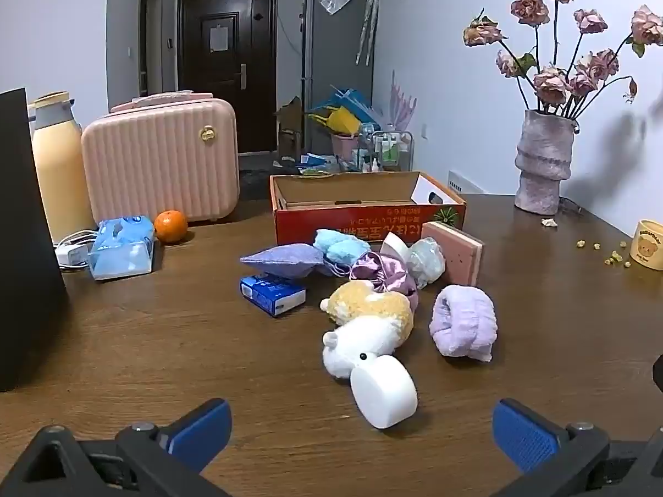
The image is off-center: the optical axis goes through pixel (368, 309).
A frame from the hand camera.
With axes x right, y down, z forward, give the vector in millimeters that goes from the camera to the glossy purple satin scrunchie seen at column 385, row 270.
(28, -40, 526)
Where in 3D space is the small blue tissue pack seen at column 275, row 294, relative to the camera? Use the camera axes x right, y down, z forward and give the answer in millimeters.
(-108, -8, 498)
